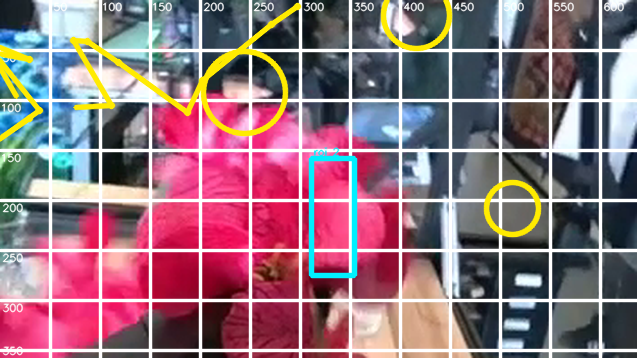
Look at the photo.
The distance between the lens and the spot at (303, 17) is 0.549 meters.
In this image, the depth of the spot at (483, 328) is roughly 0.940 meters.
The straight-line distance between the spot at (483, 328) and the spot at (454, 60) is 0.445 meters.
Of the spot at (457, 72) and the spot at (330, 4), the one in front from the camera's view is the spot at (330, 4).
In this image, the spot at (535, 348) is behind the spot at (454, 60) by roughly 0.159 meters.
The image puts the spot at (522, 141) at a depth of 3.686 meters.
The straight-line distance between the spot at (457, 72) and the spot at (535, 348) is 0.500 meters.
